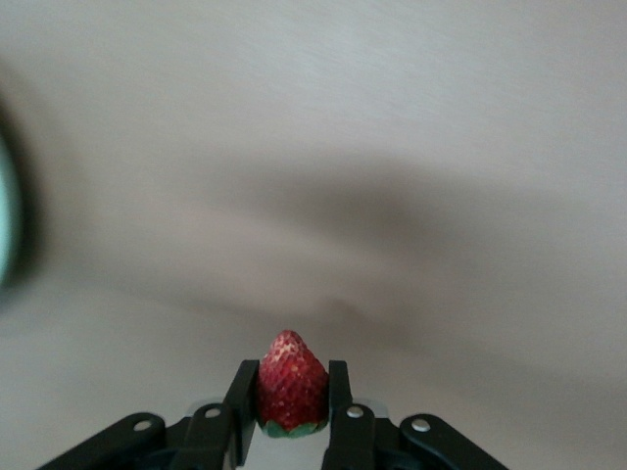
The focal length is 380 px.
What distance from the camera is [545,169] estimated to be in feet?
0.60

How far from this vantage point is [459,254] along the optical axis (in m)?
0.20

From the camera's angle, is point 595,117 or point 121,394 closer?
point 595,117

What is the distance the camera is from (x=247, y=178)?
20.6cm

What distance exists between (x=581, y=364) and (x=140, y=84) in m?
0.28

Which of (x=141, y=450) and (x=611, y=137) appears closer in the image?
(x=141, y=450)

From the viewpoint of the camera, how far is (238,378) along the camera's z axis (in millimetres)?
144

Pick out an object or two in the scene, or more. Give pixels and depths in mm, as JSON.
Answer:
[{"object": "strawberry", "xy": [291, 382], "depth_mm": 136}]

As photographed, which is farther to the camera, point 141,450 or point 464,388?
point 464,388

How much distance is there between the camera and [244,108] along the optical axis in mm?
195

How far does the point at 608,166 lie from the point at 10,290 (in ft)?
1.17

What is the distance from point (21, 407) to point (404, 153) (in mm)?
324

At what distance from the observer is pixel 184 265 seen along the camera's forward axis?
226 millimetres

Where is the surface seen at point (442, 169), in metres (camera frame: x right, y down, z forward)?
(0.063, -0.035, 0.190)

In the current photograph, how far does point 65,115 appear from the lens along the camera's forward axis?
8.26 inches

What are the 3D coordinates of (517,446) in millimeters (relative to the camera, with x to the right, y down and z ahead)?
(123, 127, 230)

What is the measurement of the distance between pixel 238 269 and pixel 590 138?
19.1 cm

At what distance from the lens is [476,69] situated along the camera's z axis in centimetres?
17.5
